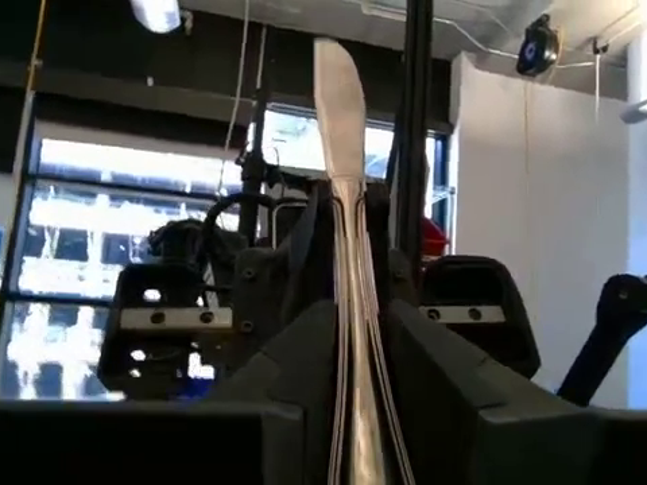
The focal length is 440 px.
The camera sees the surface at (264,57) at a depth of 3.19 m.
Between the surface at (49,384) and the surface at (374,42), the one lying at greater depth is the surface at (374,42).
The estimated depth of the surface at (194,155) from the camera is 3.03 m.
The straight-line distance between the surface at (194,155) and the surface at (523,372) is 3.08 m.
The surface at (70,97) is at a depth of 2.81 m.
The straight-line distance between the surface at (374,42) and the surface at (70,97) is 2.16 m.
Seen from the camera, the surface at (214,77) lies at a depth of 3.07 m.
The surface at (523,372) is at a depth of 0.19 m.
